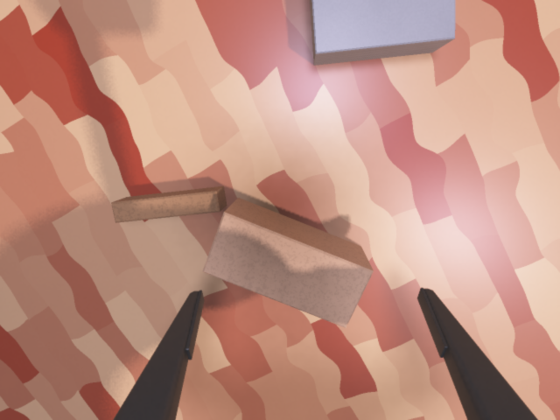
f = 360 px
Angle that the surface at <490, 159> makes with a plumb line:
90°
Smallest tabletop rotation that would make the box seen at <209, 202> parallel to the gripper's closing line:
6°
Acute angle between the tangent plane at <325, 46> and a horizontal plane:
2°
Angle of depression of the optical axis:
77°
